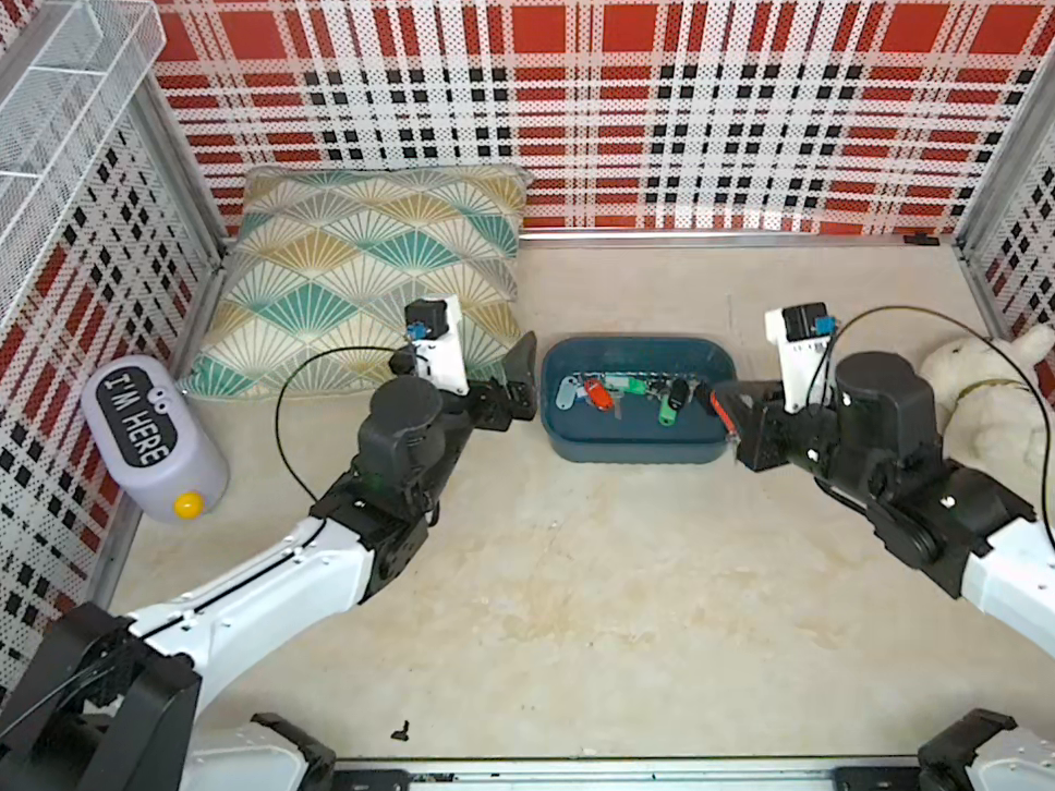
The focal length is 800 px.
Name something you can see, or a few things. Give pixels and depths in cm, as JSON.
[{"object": "lavender I'm here jug", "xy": [164, 459], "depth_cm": 87.6}]
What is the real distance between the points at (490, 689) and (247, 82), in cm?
81.7
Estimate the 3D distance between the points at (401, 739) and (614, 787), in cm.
21.5
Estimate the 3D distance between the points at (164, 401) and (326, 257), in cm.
24.9
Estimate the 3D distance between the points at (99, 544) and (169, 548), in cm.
12.8
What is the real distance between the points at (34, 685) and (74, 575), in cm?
57.4
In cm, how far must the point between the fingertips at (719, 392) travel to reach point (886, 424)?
22.3
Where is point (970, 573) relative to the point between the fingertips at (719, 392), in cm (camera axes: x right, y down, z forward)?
12.0, 9.8, -25.0
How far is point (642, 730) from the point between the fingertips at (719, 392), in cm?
34.8
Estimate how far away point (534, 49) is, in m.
1.045
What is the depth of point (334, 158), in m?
1.184
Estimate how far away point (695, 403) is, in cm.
104.7
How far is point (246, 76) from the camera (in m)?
1.066
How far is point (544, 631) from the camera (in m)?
0.861
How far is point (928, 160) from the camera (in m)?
1.187
